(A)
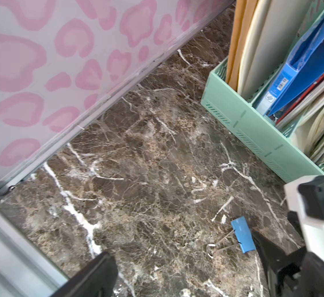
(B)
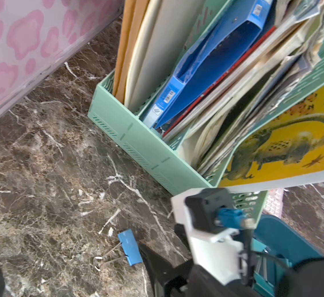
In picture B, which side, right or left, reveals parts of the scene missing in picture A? right
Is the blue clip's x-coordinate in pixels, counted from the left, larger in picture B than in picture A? no
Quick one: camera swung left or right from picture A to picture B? right
